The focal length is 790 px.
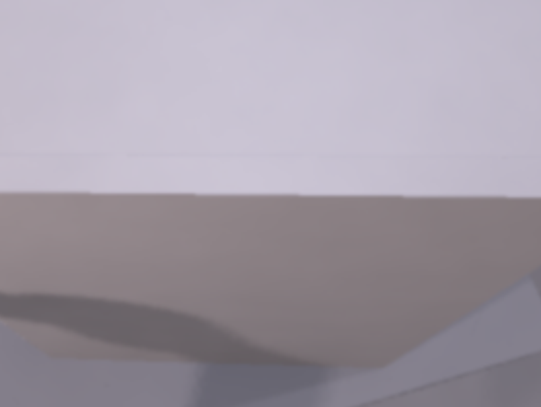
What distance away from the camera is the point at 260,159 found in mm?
318

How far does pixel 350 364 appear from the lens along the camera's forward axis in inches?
30.43

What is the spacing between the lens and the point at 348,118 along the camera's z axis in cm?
32.7

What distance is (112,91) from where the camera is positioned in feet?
1.062

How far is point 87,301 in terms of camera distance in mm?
507
